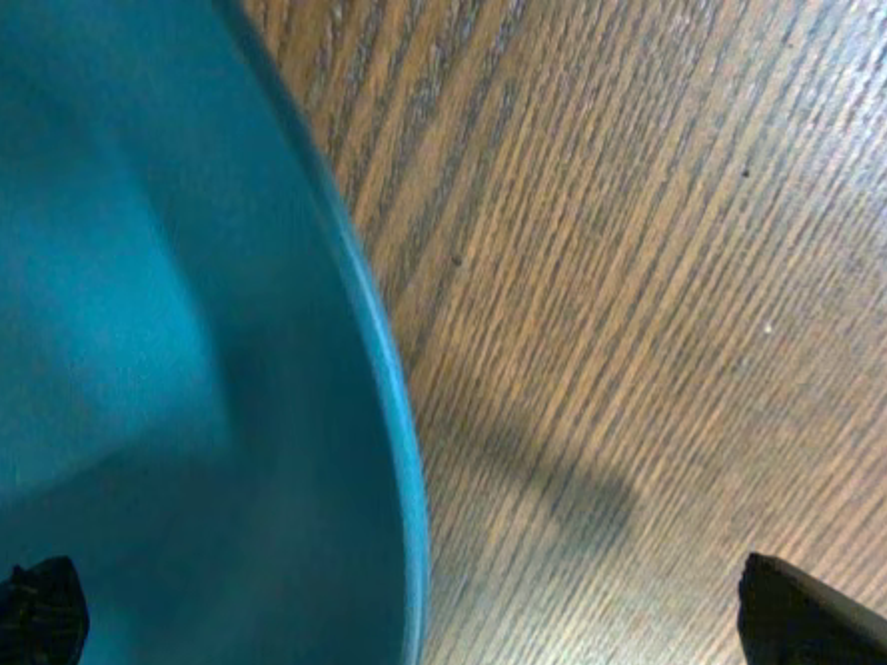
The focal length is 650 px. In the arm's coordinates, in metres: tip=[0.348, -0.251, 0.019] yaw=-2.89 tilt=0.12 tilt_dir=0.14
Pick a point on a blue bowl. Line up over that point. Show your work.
Blue bowl: at (80, 362)
Spot straight below the gripper: (414, 496)
Error right in the image ~ -0.059 m
Error up in the image ~ 0.023 m
Image right, in the arm's axes = (cos(yaw), sin(yaw)) = (cos(-2.89), sin(-2.89)) = (-0.969, -0.249)
Image up, in the arm's axes = (-sin(yaw), cos(yaw)) = (0.249, -0.969)
Move = error right * image right + error up * image up = -0.059 * (-0.969, -0.249) + 0.023 * (0.249, -0.969) = (0.063, -0.008) m
New position = tip + move = (0.348, -0.251) + (0.063, -0.008) = (0.411, -0.259) m
Distance to move = sqrt(0.063**2 + (-0.008)**2) = 0.064 m
Lined up to begin with (within 0.02 m)? 0.064 >= 0.02, so no
